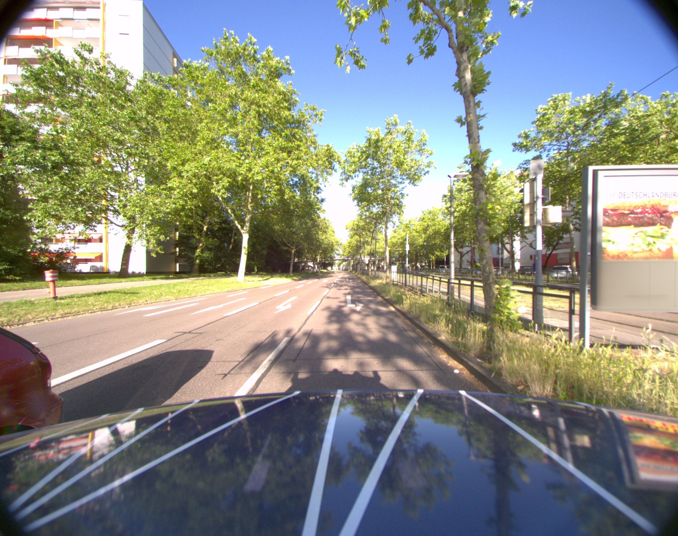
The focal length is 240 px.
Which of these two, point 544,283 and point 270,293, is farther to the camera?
point 270,293

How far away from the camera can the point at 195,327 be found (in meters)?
7.37

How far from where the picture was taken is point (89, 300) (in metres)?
11.0

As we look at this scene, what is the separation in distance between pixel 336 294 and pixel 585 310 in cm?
1243

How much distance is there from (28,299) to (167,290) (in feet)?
17.1

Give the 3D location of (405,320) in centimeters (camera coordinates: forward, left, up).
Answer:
(688, -189, -143)

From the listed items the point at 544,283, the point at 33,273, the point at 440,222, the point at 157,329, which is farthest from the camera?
the point at 440,222

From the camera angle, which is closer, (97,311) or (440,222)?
(97,311)

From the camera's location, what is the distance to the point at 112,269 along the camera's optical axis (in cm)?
3451

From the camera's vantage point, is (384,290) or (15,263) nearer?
(384,290)

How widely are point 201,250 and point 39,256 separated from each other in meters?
17.1

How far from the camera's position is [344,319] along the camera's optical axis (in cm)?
774

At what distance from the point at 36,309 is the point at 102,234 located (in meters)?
34.6

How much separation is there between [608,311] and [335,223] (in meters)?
77.0

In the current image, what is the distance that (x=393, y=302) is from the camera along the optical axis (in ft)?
32.0

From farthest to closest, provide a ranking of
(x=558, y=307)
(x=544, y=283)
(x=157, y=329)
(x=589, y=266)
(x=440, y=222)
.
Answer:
(x=440, y=222)
(x=157, y=329)
(x=544, y=283)
(x=558, y=307)
(x=589, y=266)

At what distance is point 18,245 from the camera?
14.1 m

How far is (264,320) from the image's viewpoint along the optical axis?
26.4 ft

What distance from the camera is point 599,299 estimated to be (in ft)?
10.4

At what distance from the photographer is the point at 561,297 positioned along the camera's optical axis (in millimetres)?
3707

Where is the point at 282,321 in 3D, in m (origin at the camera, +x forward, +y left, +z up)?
(7.94, 1.94, -1.68)

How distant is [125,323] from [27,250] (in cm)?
1304

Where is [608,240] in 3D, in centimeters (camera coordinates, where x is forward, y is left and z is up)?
(315, -355, 40)
